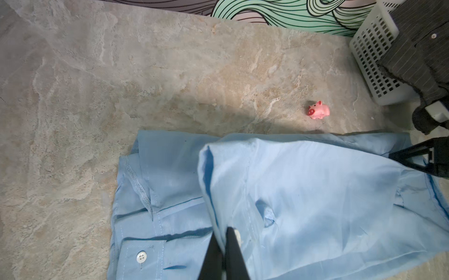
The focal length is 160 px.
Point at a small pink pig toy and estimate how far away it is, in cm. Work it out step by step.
Location: (318, 111)
Opposite edges: (308, 115), (327, 106)
Span in pixels = √((327 - 308)² + (115 - 106)²) = 21 px
True span ≈ 4.1 cm
Distance from the camera = focal length × true span / span in pixels = 160 × 4.1 / 21 = 31.2 cm
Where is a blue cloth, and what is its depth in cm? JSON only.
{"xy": [332, 213], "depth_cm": 26.4}
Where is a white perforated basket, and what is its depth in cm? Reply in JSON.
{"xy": [376, 34], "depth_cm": 37.3}
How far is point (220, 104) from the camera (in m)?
0.303
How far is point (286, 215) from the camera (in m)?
0.237
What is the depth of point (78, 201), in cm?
21.1
